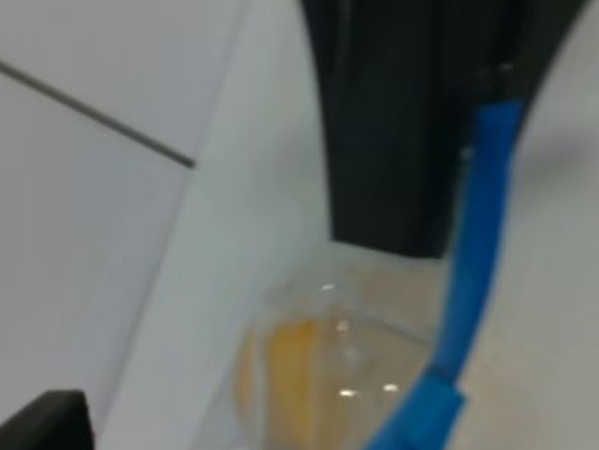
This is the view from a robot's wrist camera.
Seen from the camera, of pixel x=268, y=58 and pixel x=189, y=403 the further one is pixel x=268, y=58.
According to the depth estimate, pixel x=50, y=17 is 22 inches from the camera.
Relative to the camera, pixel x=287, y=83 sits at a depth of 23 inches.
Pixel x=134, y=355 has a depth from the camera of 24 inches.
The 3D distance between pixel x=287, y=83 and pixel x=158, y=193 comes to 5 inches.
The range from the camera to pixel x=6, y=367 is 22 inches.
